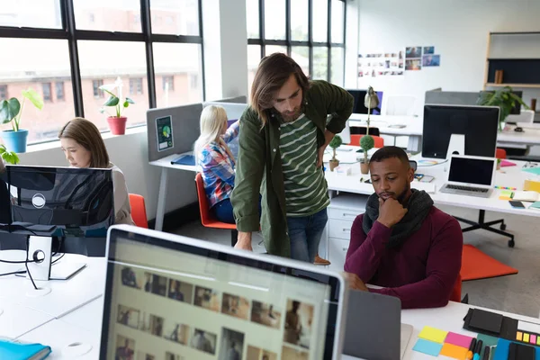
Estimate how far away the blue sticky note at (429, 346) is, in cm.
122.5
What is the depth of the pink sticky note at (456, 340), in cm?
125.5
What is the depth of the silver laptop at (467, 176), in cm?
274.0
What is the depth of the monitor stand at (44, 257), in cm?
167.1
